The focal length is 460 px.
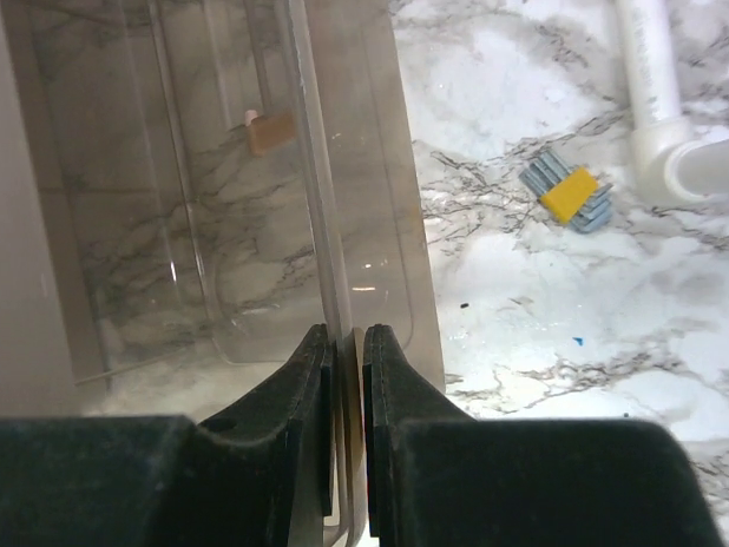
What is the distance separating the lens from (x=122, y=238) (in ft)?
1.134

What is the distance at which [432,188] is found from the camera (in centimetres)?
31.1

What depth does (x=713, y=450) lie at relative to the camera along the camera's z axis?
297 mm

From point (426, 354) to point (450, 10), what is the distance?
9.06 inches

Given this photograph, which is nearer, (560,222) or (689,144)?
(689,144)

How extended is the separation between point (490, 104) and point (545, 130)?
0.130ft

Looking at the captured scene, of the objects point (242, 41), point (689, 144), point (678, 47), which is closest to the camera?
point (689, 144)

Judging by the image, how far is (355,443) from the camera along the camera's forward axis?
0.132 metres

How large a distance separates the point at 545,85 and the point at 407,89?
0.089 metres

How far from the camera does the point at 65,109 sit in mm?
342

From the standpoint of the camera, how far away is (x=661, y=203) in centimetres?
26.8

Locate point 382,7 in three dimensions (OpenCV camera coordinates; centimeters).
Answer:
(1.2, -18.0, 31.0)

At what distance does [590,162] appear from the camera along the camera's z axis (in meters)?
0.295

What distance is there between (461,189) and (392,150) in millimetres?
55

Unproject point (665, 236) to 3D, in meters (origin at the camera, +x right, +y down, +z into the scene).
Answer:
(0.194, -0.024, 0.292)

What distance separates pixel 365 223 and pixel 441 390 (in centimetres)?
12.8

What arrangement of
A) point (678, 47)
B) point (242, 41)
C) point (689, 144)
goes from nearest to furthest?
point (689, 144) → point (678, 47) → point (242, 41)

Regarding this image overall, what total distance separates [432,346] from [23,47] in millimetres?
371

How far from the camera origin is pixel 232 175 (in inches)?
13.21

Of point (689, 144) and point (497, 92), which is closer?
point (689, 144)

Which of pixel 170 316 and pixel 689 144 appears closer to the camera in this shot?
pixel 689 144

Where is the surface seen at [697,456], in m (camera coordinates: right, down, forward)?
(0.221, 0.121, 0.299)

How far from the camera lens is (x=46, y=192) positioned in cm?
34.3
